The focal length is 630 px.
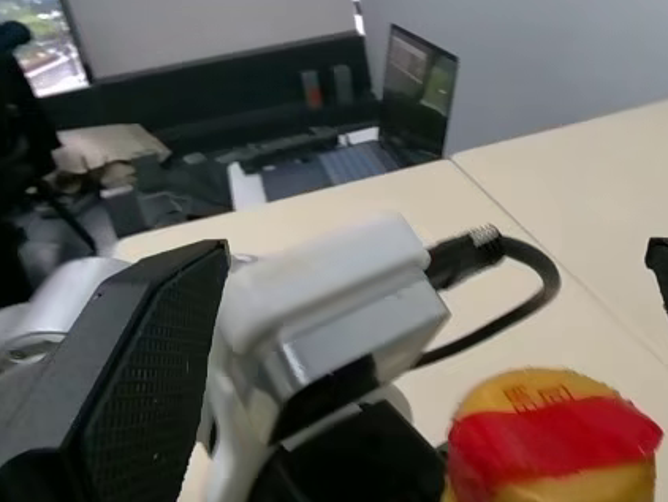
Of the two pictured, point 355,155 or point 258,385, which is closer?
point 258,385

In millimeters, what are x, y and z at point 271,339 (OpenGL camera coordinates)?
(-12, -17, -124)

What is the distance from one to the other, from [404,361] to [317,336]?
0.122ft

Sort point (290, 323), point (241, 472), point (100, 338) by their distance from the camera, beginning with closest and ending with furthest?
point (100, 338) → point (290, 323) → point (241, 472)

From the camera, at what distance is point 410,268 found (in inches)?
5.29

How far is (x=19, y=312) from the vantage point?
10.62 inches

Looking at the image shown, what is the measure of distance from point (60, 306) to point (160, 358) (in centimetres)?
20.3

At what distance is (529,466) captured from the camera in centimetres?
9.4

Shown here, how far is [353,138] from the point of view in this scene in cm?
111.0

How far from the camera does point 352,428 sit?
164 mm

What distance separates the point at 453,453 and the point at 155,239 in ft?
2.21

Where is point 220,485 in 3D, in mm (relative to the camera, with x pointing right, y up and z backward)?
(-28, -59, -164)

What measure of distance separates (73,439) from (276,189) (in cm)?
94.4

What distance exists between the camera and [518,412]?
0.10 m

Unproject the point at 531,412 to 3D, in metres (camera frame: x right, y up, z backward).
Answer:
(0.032, -0.026, -0.102)

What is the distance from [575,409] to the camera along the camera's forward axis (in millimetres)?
102

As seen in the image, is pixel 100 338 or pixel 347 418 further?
pixel 347 418

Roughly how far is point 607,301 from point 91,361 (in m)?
0.46

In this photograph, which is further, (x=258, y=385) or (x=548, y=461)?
(x=258, y=385)

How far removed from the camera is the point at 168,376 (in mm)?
80

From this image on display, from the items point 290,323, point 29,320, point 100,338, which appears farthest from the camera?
point 29,320

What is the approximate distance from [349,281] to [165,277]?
53mm

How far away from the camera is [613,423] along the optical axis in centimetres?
10.0
